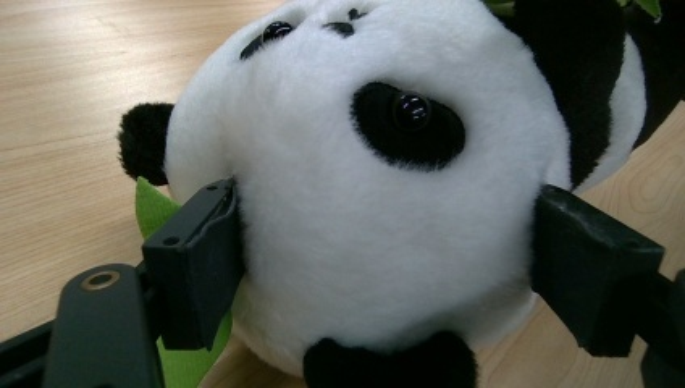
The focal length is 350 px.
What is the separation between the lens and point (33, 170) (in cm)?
15.5

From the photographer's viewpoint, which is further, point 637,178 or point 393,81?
point 637,178

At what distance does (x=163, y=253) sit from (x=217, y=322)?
0.022m

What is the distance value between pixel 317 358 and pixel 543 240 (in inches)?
2.21

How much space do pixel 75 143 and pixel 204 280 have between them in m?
0.151

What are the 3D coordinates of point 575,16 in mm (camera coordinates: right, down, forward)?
(58, -44, 87)

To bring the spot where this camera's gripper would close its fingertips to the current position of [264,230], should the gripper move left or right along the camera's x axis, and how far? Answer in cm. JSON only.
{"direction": "left", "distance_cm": 2.8}

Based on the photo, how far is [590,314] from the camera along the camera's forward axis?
0.064m

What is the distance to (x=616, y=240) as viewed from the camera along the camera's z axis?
6.0 centimetres

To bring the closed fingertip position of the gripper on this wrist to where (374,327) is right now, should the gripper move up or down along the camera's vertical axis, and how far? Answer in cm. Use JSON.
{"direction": "down", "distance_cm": 2.7}

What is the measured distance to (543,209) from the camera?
76mm

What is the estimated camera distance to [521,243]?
0.078 m

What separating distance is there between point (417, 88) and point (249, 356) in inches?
4.25

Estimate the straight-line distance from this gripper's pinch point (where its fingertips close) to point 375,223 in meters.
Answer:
0.032

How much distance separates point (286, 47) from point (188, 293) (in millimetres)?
64

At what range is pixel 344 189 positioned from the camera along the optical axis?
8.0cm

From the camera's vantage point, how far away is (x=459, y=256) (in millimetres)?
75

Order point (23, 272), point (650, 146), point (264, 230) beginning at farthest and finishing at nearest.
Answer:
point (650, 146)
point (23, 272)
point (264, 230)

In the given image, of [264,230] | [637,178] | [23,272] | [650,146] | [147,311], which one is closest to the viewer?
[147,311]

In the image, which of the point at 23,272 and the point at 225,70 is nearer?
the point at 225,70

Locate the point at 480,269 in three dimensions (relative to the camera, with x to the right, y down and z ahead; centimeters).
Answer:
(3.0, 1.6, 7.6)

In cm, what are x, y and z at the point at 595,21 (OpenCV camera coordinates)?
(6.3, -4.3, 8.6)

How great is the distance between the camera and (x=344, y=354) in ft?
0.249

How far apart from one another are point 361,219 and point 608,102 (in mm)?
78

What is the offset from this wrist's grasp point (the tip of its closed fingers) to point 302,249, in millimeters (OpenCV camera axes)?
(-19, 11, -30)

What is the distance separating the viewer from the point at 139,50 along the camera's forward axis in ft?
0.756
